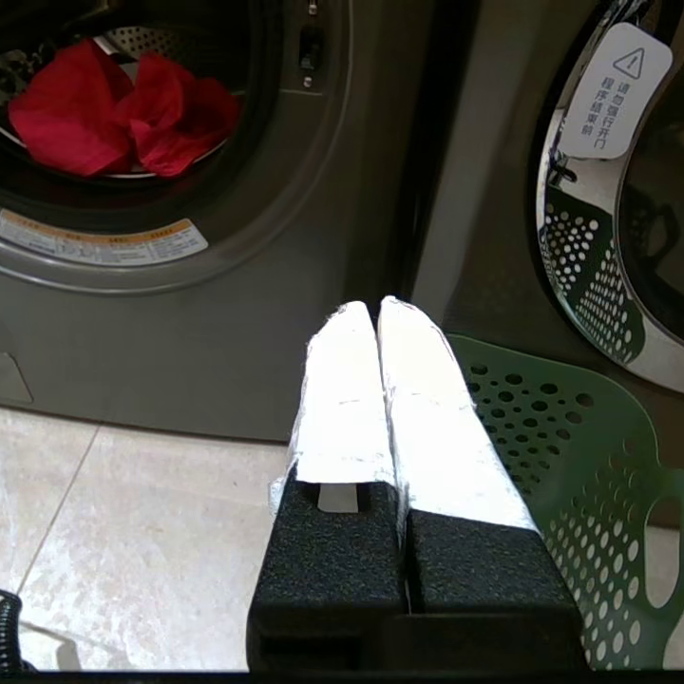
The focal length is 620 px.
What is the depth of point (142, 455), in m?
0.906
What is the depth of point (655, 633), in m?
0.490
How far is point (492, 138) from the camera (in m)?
0.513
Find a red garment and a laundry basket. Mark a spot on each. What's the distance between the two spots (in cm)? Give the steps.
Red garment: at (75, 139), depth ≈ 71.1 cm
Laundry basket: at (569, 426), depth ≈ 70.4 cm
Gap in the image plane ≈ 66.0 cm
Depth gap = 71.1 - 70.4 = 0.7 cm
Total distance = sqrt(gap in the image plane^2 + depth gap^2) = sqrt(66.0^2 + 0.7^2) = 66.0 cm
